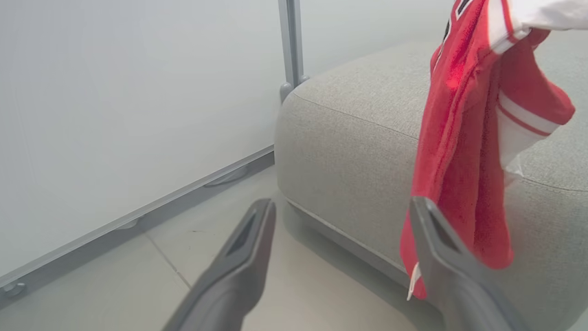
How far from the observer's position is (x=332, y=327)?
0.58 meters

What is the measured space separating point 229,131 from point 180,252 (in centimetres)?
31.4

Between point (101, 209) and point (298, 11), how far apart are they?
657 mm

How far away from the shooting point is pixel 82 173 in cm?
69.8

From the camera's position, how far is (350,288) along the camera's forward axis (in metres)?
0.65

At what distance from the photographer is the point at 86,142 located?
2.245 ft

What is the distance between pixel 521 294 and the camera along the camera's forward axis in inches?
14.47

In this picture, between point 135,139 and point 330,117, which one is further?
point 135,139

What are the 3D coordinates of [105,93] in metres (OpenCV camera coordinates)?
(-0.344, -0.132, 0.677)

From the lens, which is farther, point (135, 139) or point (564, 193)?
point (135, 139)

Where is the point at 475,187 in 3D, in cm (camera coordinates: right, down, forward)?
(14.7, 1.7, 25.3)

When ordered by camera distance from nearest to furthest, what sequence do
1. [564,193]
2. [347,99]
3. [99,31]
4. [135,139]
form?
[564,193]
[347,99]
[99,31]
[135,139]

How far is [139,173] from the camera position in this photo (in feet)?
2.54

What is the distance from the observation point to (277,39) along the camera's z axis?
0.89 meters

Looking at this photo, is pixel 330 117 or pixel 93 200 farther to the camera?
pixel 93 200

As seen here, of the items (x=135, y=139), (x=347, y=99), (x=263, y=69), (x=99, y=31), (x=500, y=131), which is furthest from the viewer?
(x=263, y=69)

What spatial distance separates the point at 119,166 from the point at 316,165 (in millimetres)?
422

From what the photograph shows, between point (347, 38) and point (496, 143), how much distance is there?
0.90 meters

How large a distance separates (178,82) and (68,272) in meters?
0.47

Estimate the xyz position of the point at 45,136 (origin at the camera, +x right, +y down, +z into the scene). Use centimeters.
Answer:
(-42.4, -4.9, 63.7)

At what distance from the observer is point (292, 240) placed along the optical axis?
779mm

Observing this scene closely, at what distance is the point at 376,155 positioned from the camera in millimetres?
477

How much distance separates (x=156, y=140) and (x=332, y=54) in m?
0.56
